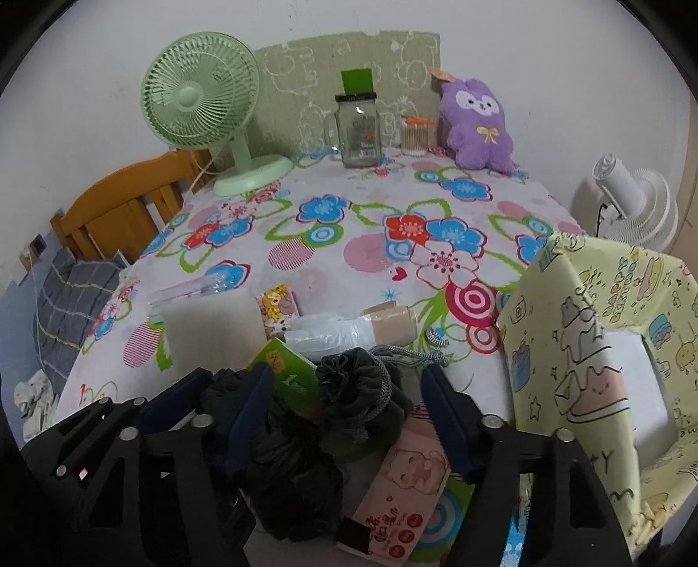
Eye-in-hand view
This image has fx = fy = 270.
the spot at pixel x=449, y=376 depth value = 17.1 centimetres
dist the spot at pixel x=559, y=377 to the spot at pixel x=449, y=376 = 8.6 centimetres
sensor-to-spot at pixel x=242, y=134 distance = 41.2 centimetres
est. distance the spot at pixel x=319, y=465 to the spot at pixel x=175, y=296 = 22.3 centimetres
